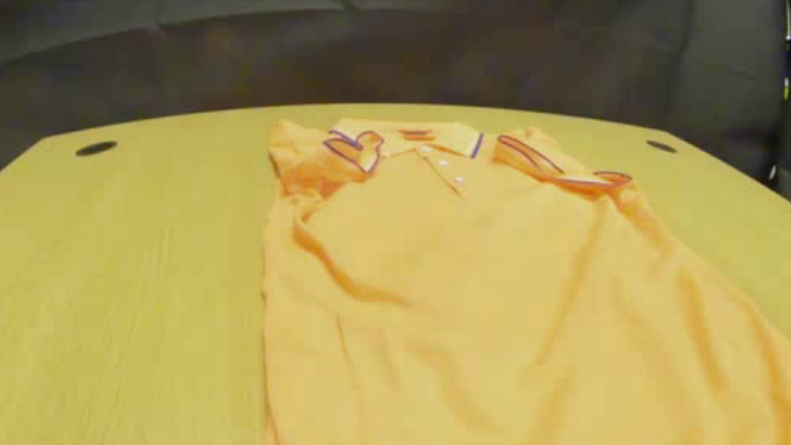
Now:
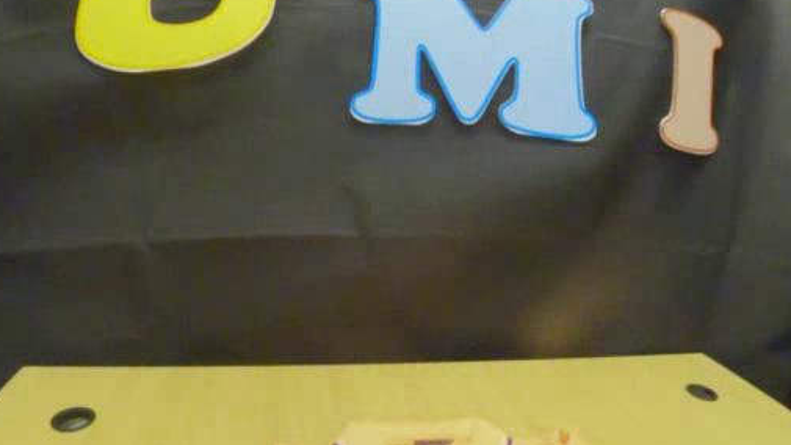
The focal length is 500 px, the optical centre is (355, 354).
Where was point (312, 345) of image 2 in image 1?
[306, 103]
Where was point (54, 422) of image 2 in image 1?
[78, 153]
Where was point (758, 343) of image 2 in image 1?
[719, 131]
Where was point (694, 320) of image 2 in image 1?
[655, 104]
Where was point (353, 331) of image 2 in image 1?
[342, 90]
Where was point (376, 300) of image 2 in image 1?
[362, 63]
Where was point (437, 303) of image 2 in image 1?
[416, 67]
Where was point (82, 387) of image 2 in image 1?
[103, 142]
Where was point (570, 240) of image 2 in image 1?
[532, 24]
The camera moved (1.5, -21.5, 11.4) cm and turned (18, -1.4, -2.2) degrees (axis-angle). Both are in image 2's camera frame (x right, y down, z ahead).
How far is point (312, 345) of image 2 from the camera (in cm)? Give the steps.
Same point in image 1: (306, 103)
Lens distortion: too large to triangulate
Depth by eye ~ 75.6 cm
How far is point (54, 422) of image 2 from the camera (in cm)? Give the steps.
Same point in image 1: (78, 153)
Lens distortion: too large to triangulate
Depth by eye ~ 51.8 cm
